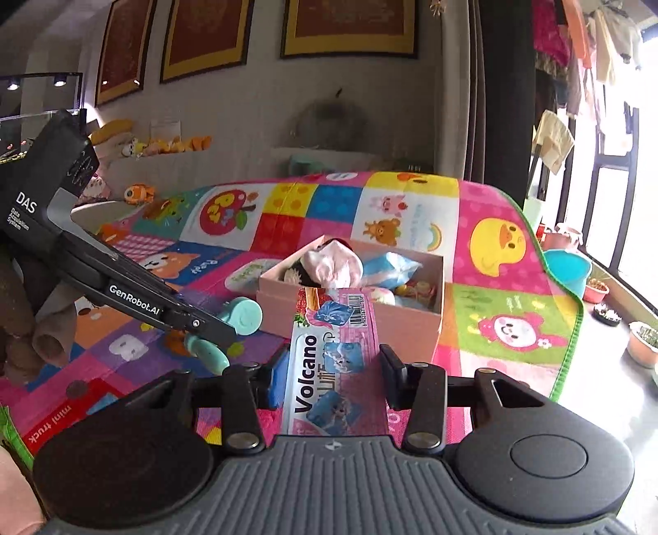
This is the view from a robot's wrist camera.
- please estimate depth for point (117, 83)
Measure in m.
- 1.561 m
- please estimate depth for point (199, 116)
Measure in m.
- 1.505 m
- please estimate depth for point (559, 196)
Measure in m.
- 2.863 m
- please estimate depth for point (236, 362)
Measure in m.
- 0.295 m
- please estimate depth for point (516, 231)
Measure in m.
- 0.523 m
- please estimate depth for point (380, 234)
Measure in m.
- 0.572 m
